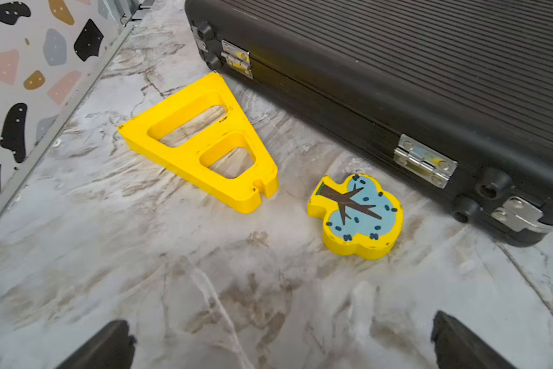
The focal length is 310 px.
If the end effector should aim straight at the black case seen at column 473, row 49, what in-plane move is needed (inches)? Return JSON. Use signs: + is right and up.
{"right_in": 4.8, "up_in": 2.3}
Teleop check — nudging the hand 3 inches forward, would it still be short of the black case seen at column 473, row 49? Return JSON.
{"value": true}
